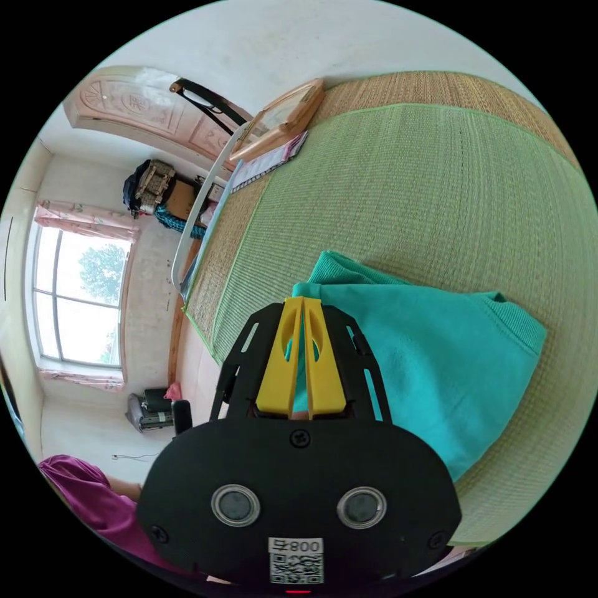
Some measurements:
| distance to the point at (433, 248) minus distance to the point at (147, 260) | -211.5 cm |
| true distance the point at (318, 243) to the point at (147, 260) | 346.4 cm |
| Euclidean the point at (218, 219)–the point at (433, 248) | 85.7 cm |
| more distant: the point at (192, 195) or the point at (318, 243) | the point at (192, 195) |
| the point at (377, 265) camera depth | 26.3 cm |
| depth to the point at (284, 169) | 47.0 cm |
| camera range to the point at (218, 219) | 73.5 cm |
